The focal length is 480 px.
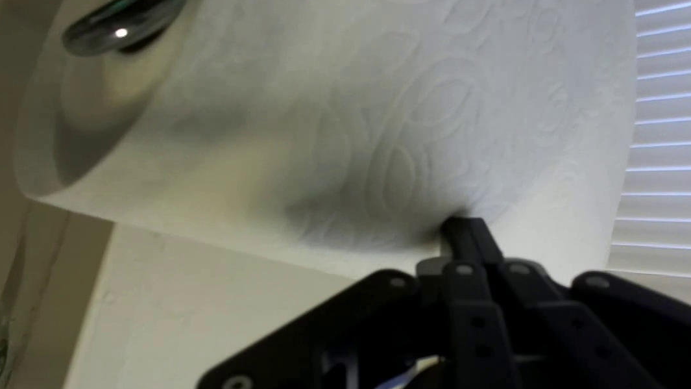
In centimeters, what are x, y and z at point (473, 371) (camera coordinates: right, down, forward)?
(2.2, 3.0, 8.0)

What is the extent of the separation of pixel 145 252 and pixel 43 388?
63 mm

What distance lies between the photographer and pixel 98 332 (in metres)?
0.196

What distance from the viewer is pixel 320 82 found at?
12.4 cm

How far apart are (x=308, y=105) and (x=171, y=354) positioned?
0.489ft

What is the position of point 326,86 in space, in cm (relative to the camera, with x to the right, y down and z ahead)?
(-0.5, -2.8, 12.5)

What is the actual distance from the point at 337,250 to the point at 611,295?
81 millimetres

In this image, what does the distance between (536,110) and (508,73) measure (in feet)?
0.068

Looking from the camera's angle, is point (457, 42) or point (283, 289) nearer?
point (457, 42)

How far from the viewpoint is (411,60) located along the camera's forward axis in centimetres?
13.1

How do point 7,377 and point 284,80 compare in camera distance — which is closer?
point 284,80

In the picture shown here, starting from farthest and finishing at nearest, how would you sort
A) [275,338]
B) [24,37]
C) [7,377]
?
1. [24,37]
2. [7,377]
3. [275,338]

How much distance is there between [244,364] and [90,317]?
13.1 centimetres

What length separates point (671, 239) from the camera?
0.351m

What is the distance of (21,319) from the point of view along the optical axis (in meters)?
0.228

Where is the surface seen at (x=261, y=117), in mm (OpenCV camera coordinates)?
(-21, -19, 121)

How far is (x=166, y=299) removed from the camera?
21.6 centimetres

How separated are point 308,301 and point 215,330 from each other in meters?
0.062

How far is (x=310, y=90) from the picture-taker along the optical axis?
12.3 cm

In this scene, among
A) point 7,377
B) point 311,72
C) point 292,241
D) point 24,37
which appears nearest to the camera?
point 311,72

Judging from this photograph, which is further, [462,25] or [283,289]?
[283,289]

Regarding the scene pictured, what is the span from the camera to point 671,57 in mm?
387

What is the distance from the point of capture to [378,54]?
0.415ft
